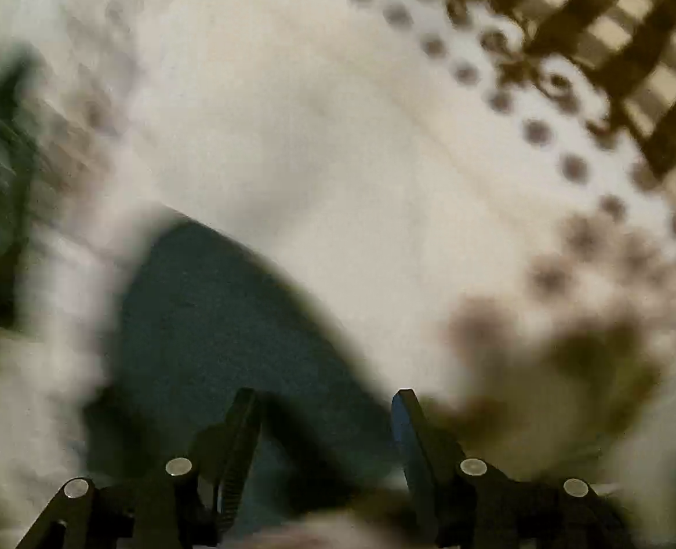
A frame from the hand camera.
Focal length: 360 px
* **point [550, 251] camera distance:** 11.1 cm
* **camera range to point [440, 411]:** 13.0 cm
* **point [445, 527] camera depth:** 5.8 cm
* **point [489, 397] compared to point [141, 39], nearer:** point [489, 397]
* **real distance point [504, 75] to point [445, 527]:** 15.2 cm
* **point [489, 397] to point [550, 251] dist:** 5.9 cm
